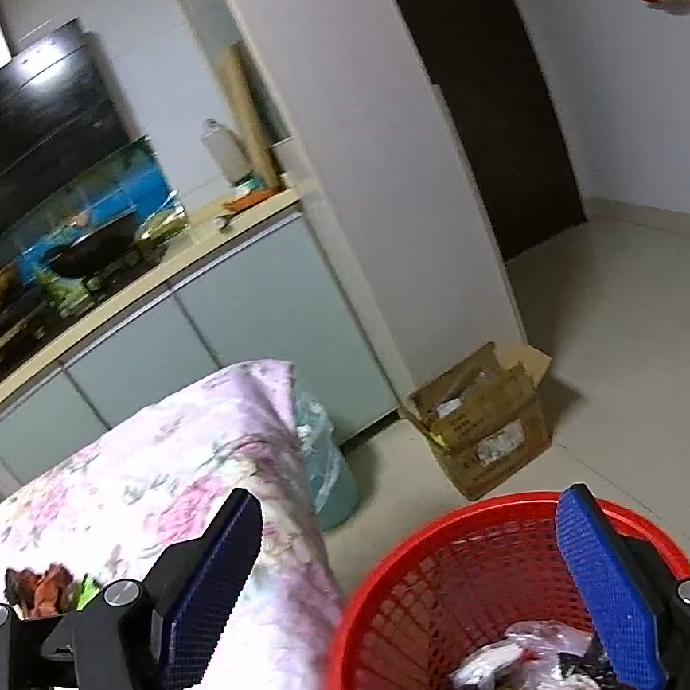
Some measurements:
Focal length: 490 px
Judged by distance to the camera, the red basket near <482, 570> versus the cardboard box near <477, 415> is closer.
Horizontal centring requires the red basket near <482, 570> to move toward the left.
Looking at the image, the red basket near <482, 570> is positioned relative to the cardboard box near <477, 415> in this vertical direction: down.
